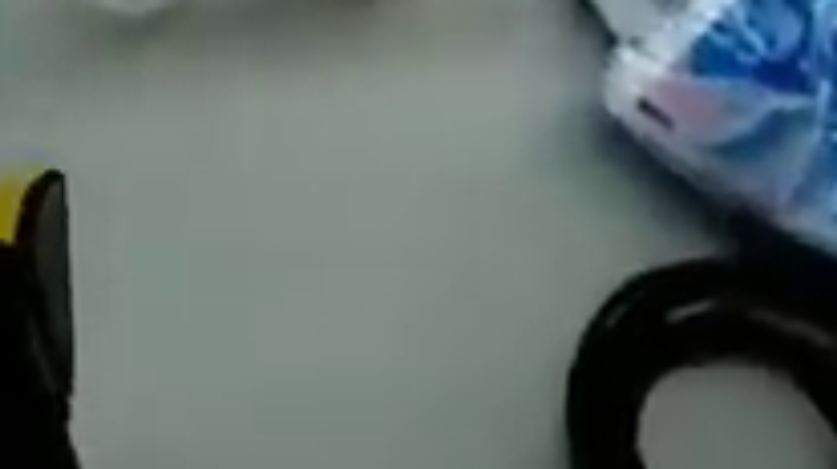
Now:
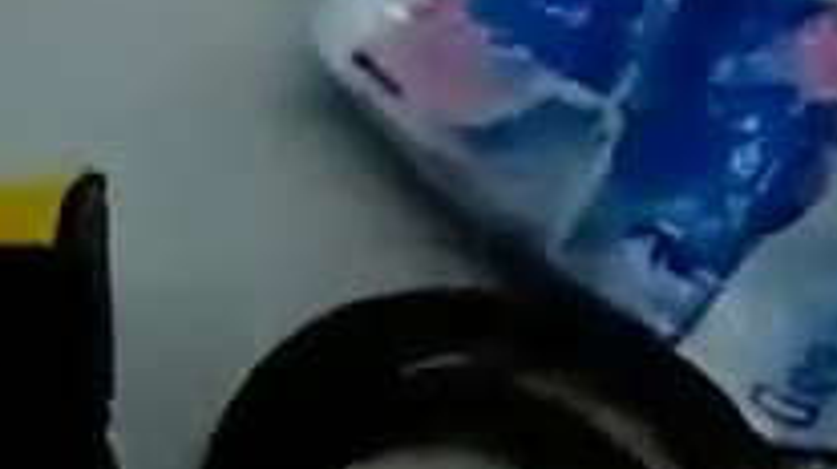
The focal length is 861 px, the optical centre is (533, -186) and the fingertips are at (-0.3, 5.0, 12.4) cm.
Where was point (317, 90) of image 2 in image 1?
[593, 141]
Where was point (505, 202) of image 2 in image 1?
[747, 191]
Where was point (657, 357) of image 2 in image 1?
out of view
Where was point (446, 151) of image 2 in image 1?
[704, 163]
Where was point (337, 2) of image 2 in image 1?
[612, 75]
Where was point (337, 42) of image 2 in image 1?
[621, 99]
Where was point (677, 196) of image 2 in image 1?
out of view
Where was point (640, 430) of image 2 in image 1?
out of view
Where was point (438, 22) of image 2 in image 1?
[685, 81]
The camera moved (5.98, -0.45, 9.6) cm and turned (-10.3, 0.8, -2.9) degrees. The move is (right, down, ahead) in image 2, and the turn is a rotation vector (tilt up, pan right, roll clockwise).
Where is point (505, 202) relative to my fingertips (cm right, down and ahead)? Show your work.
Match in image 1: (747, 191)
Lens distortion: too large to triangulate
Depth by eye ≈ 15.0 cm
Right of the camera ≈ -0.5 cm
Down from the camera ≈ 7.3 cm
Offset = (right, down, depth) - fingertips = (-0.5, 7.3, 15.0) - (-0.3, 5.0, 12.4) = (-0.2, 2.3, 2.6) cm
Between the fingers? no
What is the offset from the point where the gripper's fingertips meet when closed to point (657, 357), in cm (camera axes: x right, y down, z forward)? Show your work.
Match in image 1: out of view, so can't triangulate
Depth by eye ≈ 14.5 cm
Right of the camera ≈ 2.5 cm
Down from the camera ≈ 10.8 cm
Offset = (right, down, depth) - fingertips = (2.5, 10.8, 14.5) - (-0.3, 5.0, 12.4) = (2.8, 5.8, 2.1) cm
Between the fingers? no
